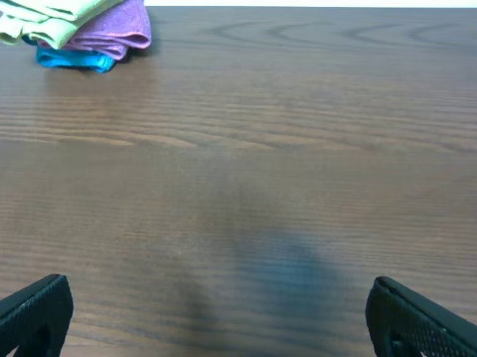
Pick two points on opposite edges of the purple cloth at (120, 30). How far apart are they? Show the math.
True size ≈ 9.3 cm
Edges: (80, 50), (148, 17)
Size in the image = √((148 - 80)² + (50 - 17)²) = 76 px
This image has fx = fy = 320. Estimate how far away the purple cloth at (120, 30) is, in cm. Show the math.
Distance from the camera = focal length · true size / size in the image = 320 · 9.3 / 76 = 39.2 cm
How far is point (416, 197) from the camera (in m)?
0.272
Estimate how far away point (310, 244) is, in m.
0.244
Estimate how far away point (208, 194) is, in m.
0.276
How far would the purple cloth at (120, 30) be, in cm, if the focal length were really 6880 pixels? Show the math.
Distance from the camera = focal length · true size / size in the image = 6880 · 9.3 / 76 = 841.9 cm
